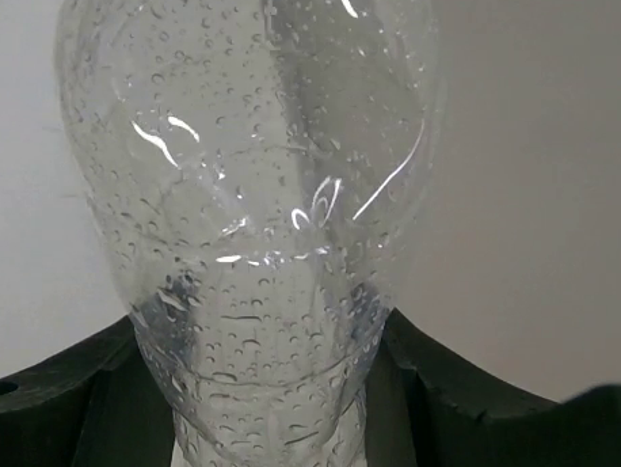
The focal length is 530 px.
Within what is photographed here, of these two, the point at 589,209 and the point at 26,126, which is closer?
the point at 26,126

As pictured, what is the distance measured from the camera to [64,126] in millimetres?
496

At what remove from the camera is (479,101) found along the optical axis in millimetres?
587

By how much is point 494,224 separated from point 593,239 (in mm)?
100

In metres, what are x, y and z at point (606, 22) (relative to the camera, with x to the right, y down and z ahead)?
(0.278, -0.198, 0.501)

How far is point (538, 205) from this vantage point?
554 mm

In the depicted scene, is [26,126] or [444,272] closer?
[26,126]

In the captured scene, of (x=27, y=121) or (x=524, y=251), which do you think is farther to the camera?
(x=524, y=251)

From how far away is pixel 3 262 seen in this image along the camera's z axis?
0.430 meters

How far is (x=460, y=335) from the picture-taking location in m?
0.622

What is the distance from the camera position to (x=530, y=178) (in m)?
0.558

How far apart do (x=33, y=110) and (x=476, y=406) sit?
513mm

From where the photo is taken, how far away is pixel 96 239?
0.494 meters

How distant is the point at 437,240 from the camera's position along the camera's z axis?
2.081 ft

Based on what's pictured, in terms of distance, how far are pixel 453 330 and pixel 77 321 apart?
1.340 feet

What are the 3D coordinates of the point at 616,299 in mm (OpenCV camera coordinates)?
(290, 62, 511)

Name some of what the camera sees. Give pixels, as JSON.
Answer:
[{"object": "droplet-covered bottle", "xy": [254, 135]}]
